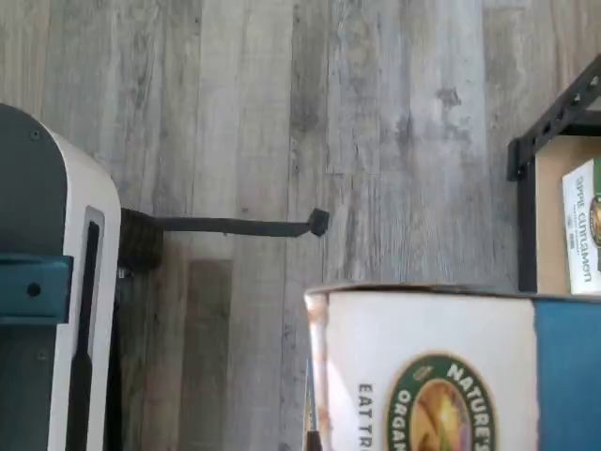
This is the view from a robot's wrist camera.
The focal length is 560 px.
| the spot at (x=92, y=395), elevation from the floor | 253 mm |
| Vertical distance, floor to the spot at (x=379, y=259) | 0 mm |
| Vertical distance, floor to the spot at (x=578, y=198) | 124 mm |
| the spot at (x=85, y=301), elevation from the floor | 275 mm |
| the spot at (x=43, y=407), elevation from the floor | 318 mm |
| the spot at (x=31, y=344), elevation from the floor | 318 mm |
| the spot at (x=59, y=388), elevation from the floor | 308 mm |
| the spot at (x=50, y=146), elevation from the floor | 320 mm |
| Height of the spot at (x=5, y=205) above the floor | 320 mm |
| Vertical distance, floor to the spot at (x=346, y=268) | 0 mm |
